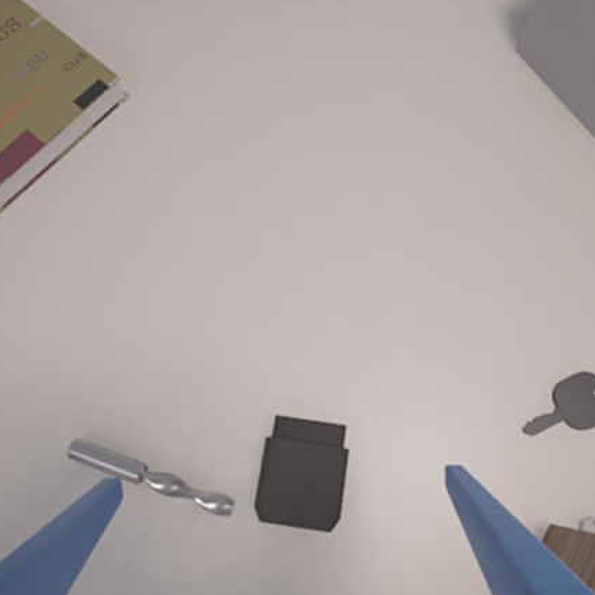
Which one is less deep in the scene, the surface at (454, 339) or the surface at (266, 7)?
The surface at (454, 339)
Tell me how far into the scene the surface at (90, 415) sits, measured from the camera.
About 26.4 centimeters
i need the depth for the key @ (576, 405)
About 25.0 centimeters
